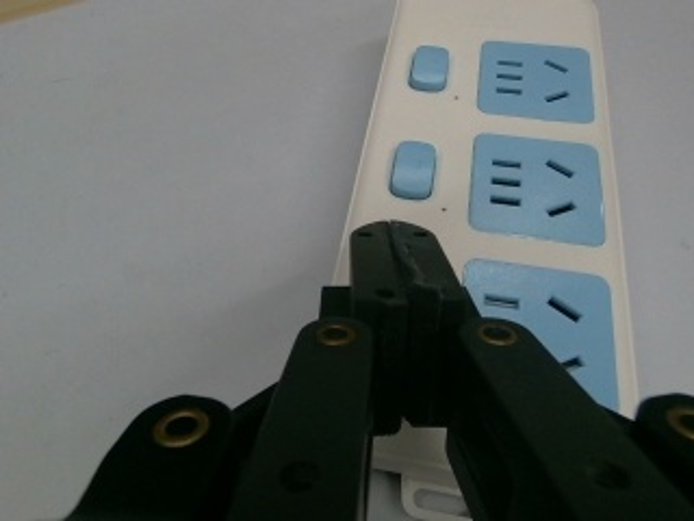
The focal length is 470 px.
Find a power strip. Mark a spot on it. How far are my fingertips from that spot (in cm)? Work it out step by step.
Where the fingertips would meet: pixel (398, 269), depth ≈ 11.2 cm
Power strip: pixel (489, 163), depth ≈ 13.0 cm
Ahead = object depth - fingertip depth = 13.0 - 11.2 = 1.8 cm
Right of the fingertips ≈ 2.7 cm
Down from the fingertips ≈ -2.9 cm
Total distance = √(ahead² + right² + down²) = √(1.8² + 2.7² + (-2.9)²) = 4.4 cm
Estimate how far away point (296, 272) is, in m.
0.15
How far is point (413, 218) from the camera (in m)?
0.12
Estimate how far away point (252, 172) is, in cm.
17.1
